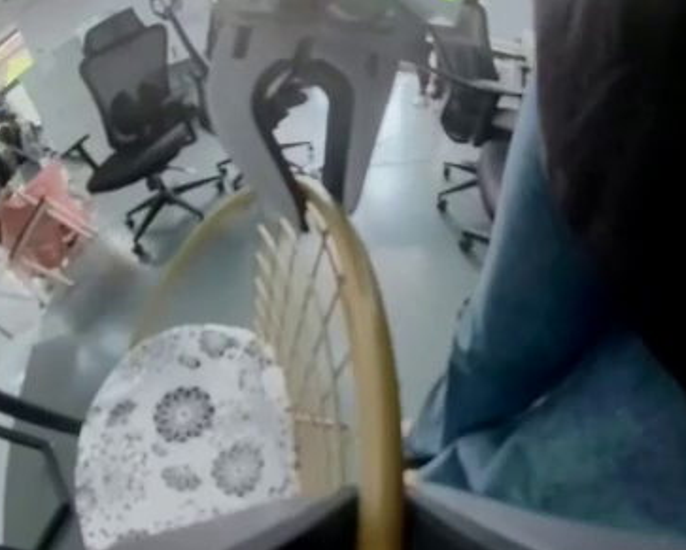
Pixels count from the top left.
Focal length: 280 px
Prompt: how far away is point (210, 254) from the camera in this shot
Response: It's roughly 143.9 cm from the lens.

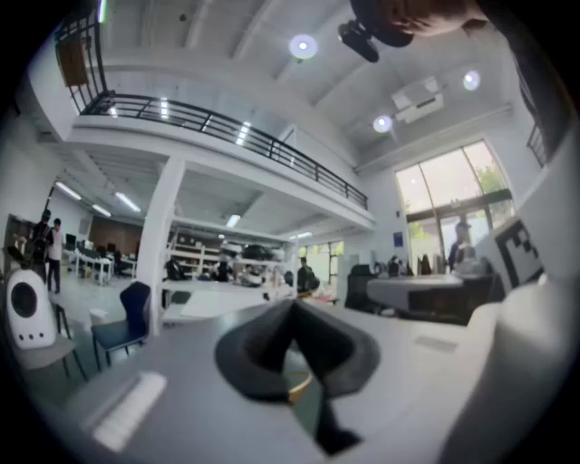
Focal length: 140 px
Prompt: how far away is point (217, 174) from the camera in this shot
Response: It's roughly 179.6 cm from the lens.

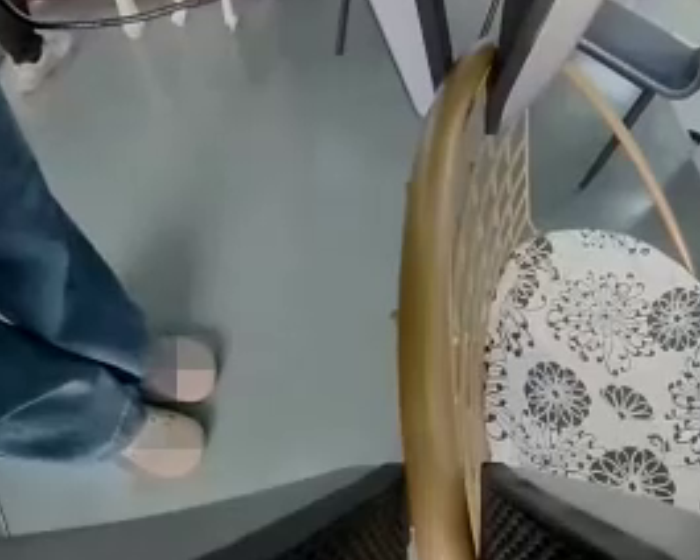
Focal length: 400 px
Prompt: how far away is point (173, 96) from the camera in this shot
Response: It's roughly 123.6 cm from the lens.

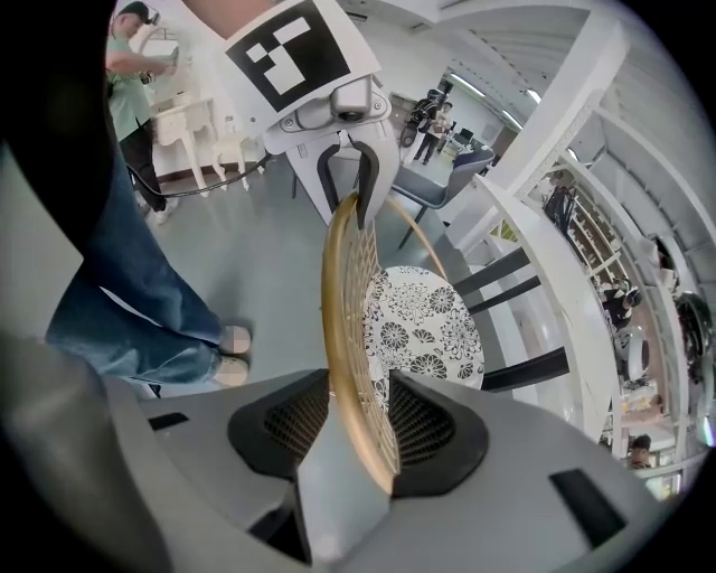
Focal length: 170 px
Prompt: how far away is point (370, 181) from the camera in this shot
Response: It's roughly 14.0 cm from the lens.

